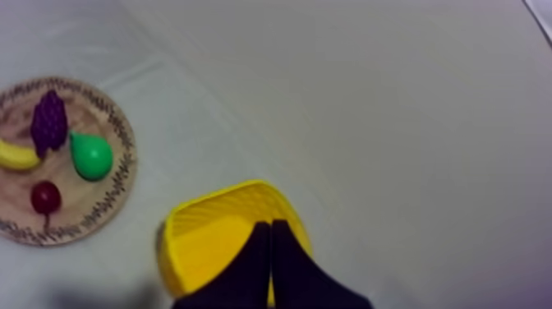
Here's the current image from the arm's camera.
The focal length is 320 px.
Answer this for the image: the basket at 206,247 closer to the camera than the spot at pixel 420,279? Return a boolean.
true

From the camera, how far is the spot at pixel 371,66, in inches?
Around 19.6 in.

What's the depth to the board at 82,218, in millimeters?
I'd estimate 378 mm.

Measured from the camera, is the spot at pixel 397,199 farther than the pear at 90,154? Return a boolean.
true

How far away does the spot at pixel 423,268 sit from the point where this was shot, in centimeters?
Estimated at 64.1 cm.

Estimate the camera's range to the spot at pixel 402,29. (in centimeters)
The spot at pixel 402,29 sits about 44.5 cm away.

